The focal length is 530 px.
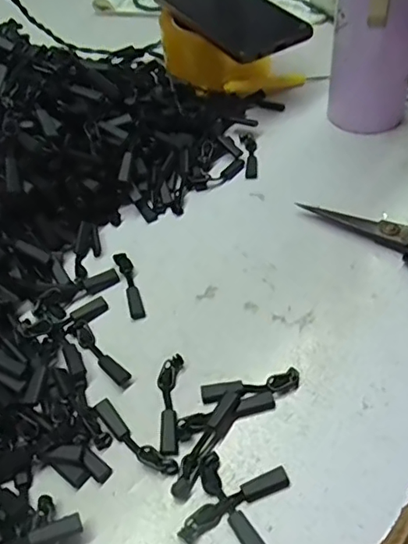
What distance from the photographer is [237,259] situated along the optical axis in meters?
0.362

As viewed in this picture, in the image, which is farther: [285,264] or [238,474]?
[285,264]

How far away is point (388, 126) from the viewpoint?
442 mm

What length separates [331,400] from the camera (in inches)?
11.43

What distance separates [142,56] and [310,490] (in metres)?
0.455

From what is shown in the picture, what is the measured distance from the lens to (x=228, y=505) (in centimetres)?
25.7

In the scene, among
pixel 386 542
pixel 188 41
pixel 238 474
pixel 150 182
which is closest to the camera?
pixel 386 542

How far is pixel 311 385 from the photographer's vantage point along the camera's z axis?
0.296m

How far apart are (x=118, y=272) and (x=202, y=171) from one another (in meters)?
0.114

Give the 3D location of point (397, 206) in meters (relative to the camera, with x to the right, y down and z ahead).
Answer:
(0.140, -0.048, 0.382)

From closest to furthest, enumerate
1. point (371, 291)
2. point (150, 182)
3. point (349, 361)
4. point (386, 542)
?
point (386, 542), point (349, 361), point (371, 291), point (150, 182)

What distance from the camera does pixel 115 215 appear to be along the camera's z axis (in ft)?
1.310

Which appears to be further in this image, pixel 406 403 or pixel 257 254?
pixel 257 254

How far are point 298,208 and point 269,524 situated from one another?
8.48 inches

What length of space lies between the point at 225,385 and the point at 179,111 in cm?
25.3

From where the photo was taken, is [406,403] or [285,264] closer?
[406,403]

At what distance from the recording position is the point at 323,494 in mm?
258

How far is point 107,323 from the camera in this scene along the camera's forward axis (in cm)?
33.7

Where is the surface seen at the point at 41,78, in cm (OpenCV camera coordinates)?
(-11.2, -13.4, 37.3)

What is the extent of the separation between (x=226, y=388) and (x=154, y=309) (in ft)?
0.253

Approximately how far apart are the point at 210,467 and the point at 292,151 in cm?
26.7

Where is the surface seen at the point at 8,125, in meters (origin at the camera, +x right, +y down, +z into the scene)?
(-0.127, -0.095, 0.352)

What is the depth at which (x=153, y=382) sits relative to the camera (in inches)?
12.05
